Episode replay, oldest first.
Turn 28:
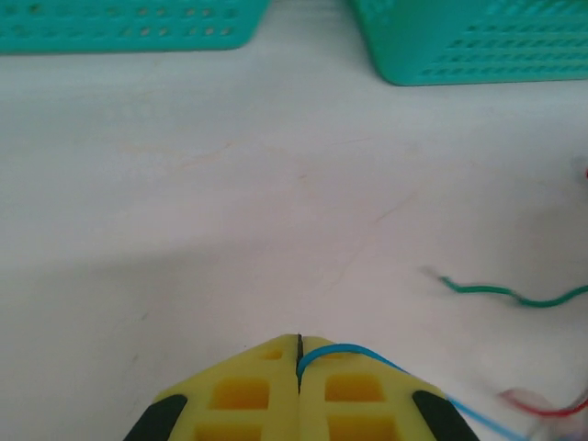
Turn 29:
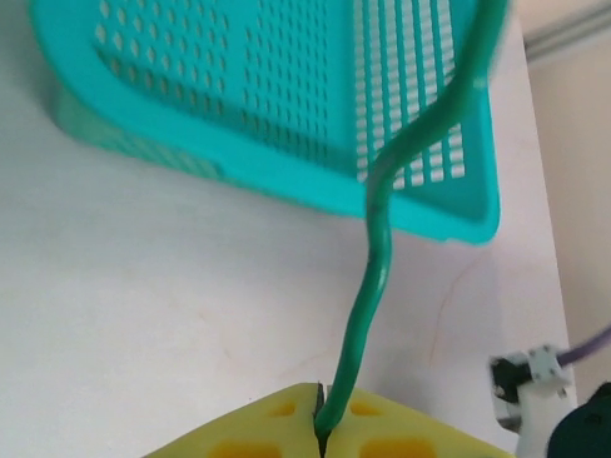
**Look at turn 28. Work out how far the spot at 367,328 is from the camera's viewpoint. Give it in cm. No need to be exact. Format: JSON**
{"value_cm": 16}

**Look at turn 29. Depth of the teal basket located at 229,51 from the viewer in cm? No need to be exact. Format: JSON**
{"value_cm": 31}

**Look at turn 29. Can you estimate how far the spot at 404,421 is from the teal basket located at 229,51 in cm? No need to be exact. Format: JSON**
{"value_cm": 28}

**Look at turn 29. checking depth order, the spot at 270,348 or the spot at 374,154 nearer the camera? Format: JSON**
{"value": "spot at 270,348"}

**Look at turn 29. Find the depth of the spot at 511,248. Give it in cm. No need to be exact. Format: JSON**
{"value_cm": 55}

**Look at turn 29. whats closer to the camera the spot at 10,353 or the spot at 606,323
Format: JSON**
{"value": "spot at 10,353"}

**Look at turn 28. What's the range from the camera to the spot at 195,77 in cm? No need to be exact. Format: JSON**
{"value_cm": 20}

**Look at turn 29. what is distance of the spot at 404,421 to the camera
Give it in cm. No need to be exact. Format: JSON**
{"value_cm": 7}

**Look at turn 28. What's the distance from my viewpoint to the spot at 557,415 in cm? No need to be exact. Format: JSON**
{"value_cm": 16}

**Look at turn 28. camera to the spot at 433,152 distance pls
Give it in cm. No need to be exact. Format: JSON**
{"value_cm": 21}

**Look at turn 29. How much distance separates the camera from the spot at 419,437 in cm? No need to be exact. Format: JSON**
{"value_cm": 7}

